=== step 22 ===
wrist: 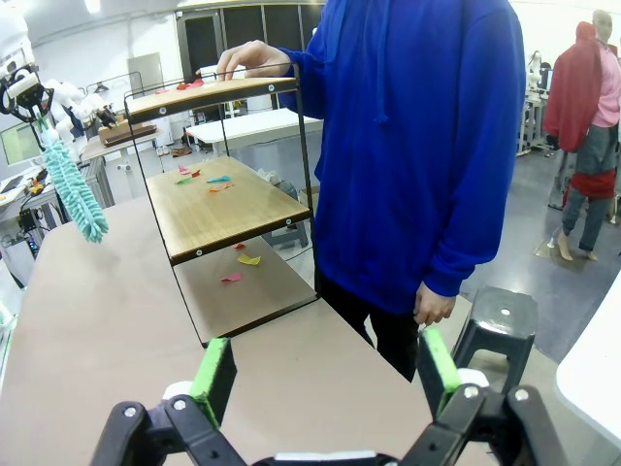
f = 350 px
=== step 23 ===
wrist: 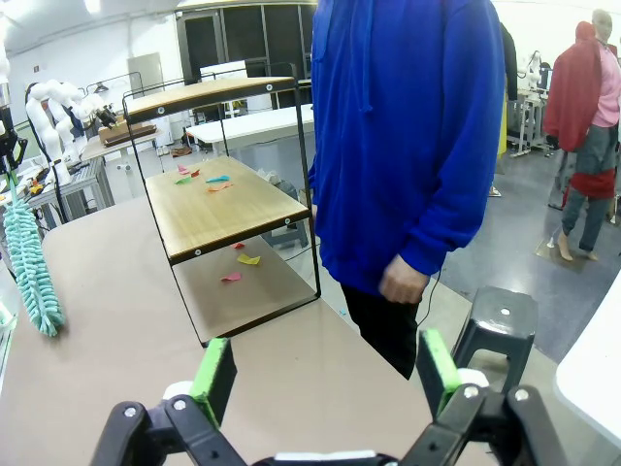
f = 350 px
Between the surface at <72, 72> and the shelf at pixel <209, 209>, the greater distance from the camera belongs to the surface at <72, 72>.
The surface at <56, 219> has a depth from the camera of 76.3 inches.
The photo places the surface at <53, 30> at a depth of 144.6 inches.
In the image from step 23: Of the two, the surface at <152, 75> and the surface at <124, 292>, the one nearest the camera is the surface at <124, 292>.
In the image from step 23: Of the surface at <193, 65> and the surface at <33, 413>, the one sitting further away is the surface at <193, 65>.
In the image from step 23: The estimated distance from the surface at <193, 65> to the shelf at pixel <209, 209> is 274.3 inches.
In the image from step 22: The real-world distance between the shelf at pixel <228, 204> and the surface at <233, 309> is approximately 6.9 inches.
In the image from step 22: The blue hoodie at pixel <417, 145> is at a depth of 19.3 inches.
